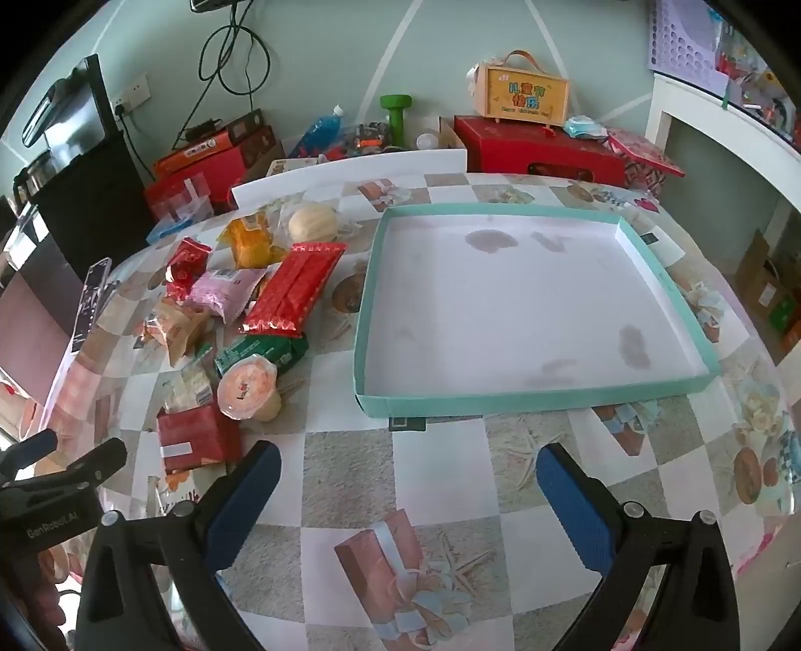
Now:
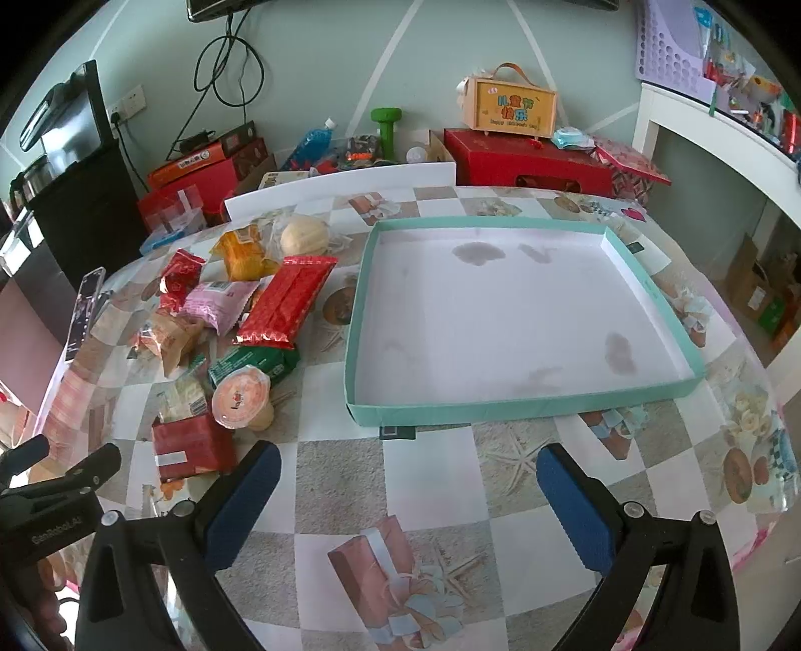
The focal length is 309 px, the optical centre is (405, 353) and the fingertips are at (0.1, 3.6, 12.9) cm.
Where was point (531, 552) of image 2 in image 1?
[539, 549]
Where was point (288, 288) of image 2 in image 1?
[296, 275]
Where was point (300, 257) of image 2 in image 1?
[308, 244]
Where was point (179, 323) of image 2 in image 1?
[185, 312]
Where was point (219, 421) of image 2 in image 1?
[224, 412]
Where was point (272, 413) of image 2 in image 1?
[279, 402]
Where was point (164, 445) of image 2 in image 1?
[169, 436]
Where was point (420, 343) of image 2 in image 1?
[432, 332]
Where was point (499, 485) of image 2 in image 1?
[511, 480]
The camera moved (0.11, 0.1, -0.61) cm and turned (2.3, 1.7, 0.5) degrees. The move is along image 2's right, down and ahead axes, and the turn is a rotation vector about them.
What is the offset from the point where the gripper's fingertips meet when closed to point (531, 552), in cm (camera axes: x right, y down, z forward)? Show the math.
In image 1: (539, 549)
Lens distortion: large, but it mostly cancels out here
Corrected for the turn = (539, 549) rotated by (-2.3, -1.7, -0.5) degrees = (533, 563)
Shift in y = 563 − 552 = 11 px
Pixels from centre = 563 − 353 = 210 px
Depth = (focal length × move down − pixels from centre × move ahead) ÷ shift = (309 × 0.1 − 210 × (-0.61)) ÷ 11 = (30.9 − (-128.1)) ÷ 11 = 159 ÷ 11 = 14.5 cm
Right of the camera ≈ 7.5 cm
Down from the camera ≈ 11.9 cm
From the fingertips = (right, down, depth) − fingertips = (7.5, 11.9, 14.5) − (0.1, 3.6, 12.9) = (7.4, 8.3, 1.6) cm
Between the fingers? no
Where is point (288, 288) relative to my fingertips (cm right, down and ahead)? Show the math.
In image 1: (296, 275)
Lens distortion: small
Corrected for the turn = (296, 275) rotated by (-2.3, -1.7, -0.5) degrees = (286, 288)
Shift in x = 286 − 288 = -2 px, too small to triangulate
Depth by eye ≈ 25.5 cm
Right of the camera ≈ -10.3 cm
Down from the camera ≈ -5.7 cm
From the fingertips = (right, down, depth) − fingertips = (-10.3, -5.7, 25.5) − (0.1, 3.6, 12.9) = (-10.4, -9.3, 12.6) cm
Between the fingers? no
